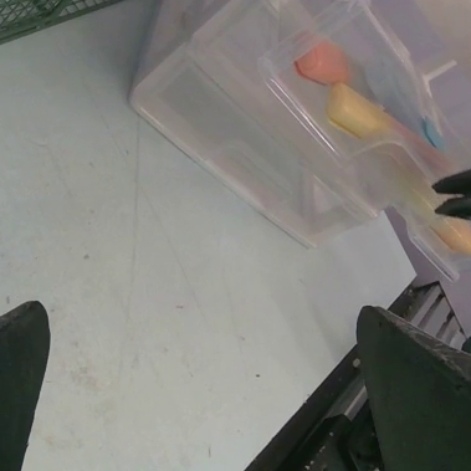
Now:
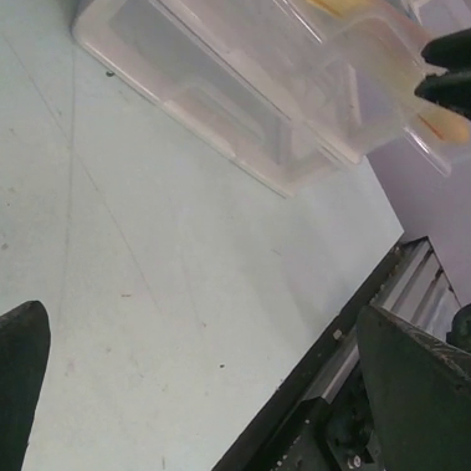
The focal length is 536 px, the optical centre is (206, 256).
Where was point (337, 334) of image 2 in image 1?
[356, 363]
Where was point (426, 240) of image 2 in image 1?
[437, 285]
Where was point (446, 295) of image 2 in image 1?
[457, 333]
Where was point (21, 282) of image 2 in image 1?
[99, 287]
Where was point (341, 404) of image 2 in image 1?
[361, 422]
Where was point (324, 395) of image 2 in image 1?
[346, 413]
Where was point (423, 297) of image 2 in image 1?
[436, 334]
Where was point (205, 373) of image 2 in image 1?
[244, 380]
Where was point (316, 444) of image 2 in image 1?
[339, 455]
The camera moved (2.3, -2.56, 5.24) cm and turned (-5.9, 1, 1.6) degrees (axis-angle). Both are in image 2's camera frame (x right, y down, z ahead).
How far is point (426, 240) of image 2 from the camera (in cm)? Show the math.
Same point in image 1: (437, 285)
Lens distortion: small
With the camera's turn undone = (437, 285) rotated by (5.9, -1, -1.6) degrees = (426, 223)
Shift in y = 223 - 240 = -17 px
Pixels from centre = 223 - 256 = -33 px
Depth = (focal length · move down - pixels from centre · move ahead) / shift = (536 · (-2.56) - (-33) · 5.24) / (-17) = (-1372.16 - (-172.92)) / (-17) = -1199.24 / (-17) = 70.5 cm
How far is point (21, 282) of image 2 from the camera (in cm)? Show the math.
Same point in image 1: (99, 287)
Lens distortion: small
With the camera's turn undone = (99, 287) rotated by (5.9, -1, -1.6) degrees = (89, 235)
Shift in x = 89 - 21 = 68 px
Pixels from centre = 89 - 206 = -117 px
Depth = (focal length · move right - pixels from centre · move ahead) / shift = (536 · 2.3 - (-117) · 5.24) / 68 = (1232.8 - (-613.08)) / 68 = 1845.88 / 68 = 27.1 cm
